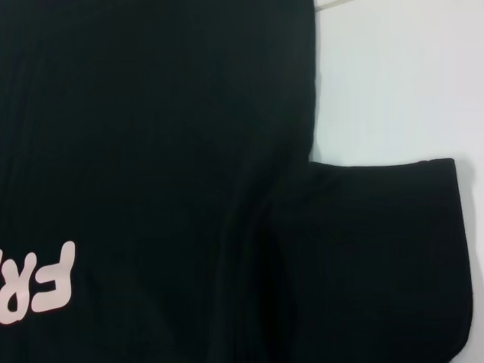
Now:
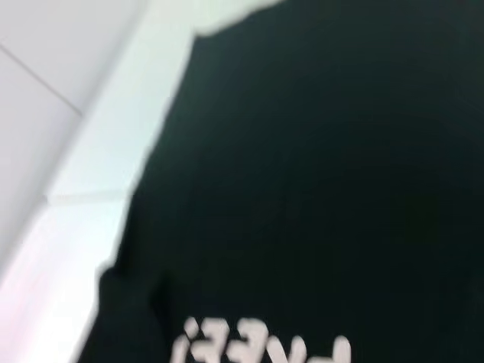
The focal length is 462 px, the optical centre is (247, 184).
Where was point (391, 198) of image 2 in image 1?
[114, 105]
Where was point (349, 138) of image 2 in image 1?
[80, 55]
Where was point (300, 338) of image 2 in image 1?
[32, 253]
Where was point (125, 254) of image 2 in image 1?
out of view
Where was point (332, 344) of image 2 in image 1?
[60, 250]
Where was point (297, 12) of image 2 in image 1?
out of view
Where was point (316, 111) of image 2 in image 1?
[52, 32]
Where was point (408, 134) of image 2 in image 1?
[129, 43]
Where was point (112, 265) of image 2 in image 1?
out of view
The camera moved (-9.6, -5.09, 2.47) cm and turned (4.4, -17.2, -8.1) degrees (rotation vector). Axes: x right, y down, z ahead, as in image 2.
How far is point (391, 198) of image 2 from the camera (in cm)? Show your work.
In image 1: (114, 105)
Lens distortion: small
Without the rotation = (114, 105) rotated by (-4.4, 17.2, 8.1) degrees = (266, 136)
Parallax in x = 266 − 391 = -125 px
Pixels from centre = 266 − 247 = 19 px
Depth = (focal length × move right − pixels from centre × move ahead) / parallax = (462 × (-9.6) − 19 × 2.47) / (-125) = (-4435.2 − 46.93) / (-125) = -4482.13 / (-125) = 35.9 cm
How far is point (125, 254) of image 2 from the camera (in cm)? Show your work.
In image 1: out of view, so can't triangulate
Depth by eye ≈ 53.5 cm
